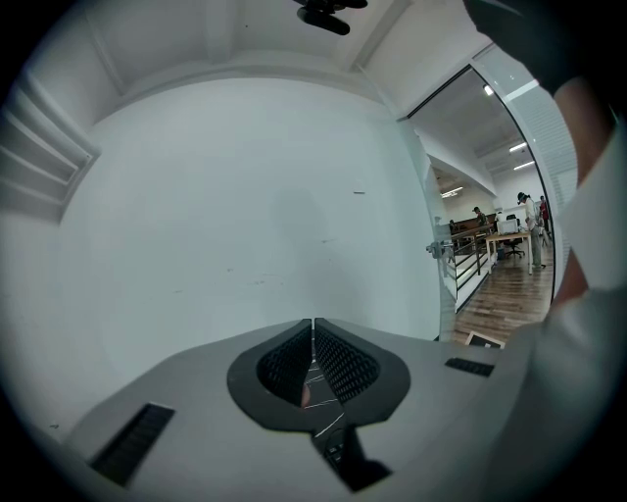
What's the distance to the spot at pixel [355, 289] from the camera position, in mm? 822 mm.
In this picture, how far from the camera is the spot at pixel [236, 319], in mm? 614 mm.
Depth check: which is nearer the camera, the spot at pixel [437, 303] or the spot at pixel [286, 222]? The spot at pixel [286, 222].
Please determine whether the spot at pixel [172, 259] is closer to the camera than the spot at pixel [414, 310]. Yes.
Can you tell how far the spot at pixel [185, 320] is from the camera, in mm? 534 mm.
